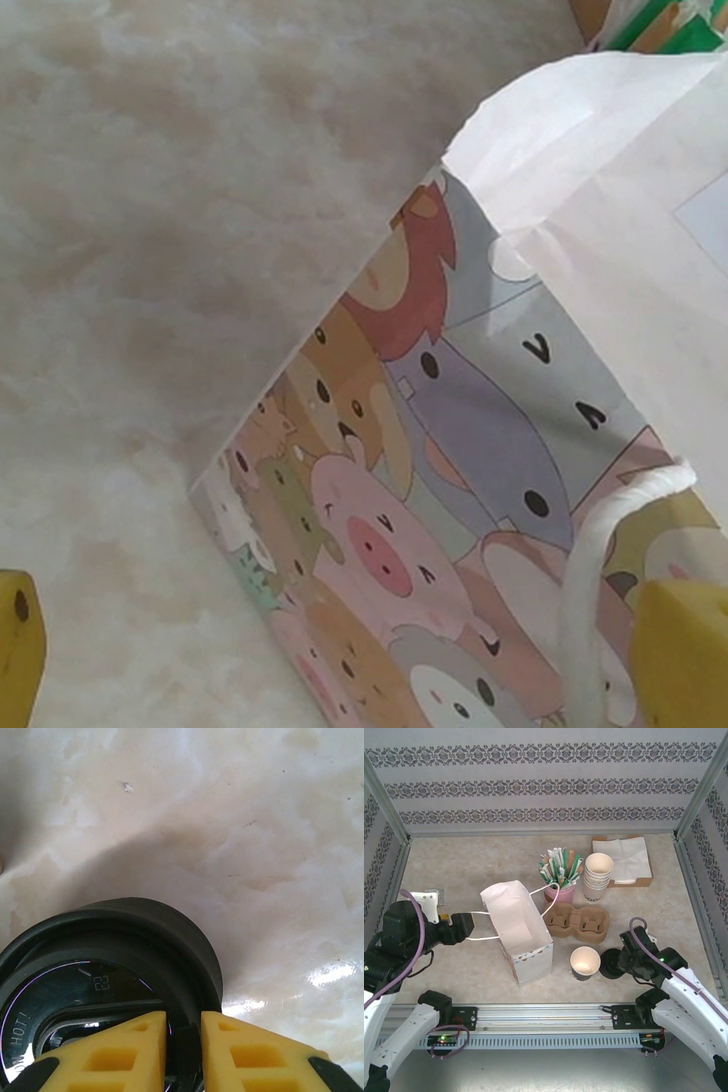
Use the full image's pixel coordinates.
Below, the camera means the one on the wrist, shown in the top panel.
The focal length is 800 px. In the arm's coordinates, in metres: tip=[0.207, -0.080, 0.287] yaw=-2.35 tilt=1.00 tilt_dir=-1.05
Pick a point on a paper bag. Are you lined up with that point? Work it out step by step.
Paper bag: pixel (671, 336)
Spot straight below the gripper: (78, 707)
Gap right in the picture ≈ 0.154 m
Gap up in the picture ≈ 0.106 m
Picture right, in the arm's axes = (cos(yaw), sin(yaw)) = (cos(-2.35), sin(-2.35)) = (-0.703, -0.711)
Picture up, in the arm's axes = (-sin(yaw), cos(yaw)) = (0.711, -0.703)
Move = gap right × picture right + gap up × picture up = 0.154 × (-0.703, -0.711) + 0.106 × (0.711, -0.703) = (-0.033, -0.184) m
New position = tip + move = (0.207, -0.080) + (-0.033, -0.184) = (0.174, -0.264) m
Distance to move = √((-0.033)² + (-0.184)²) = 0.187 m
Lined up (within 0.02 m)? 0.187 ≥ 0.02, so no
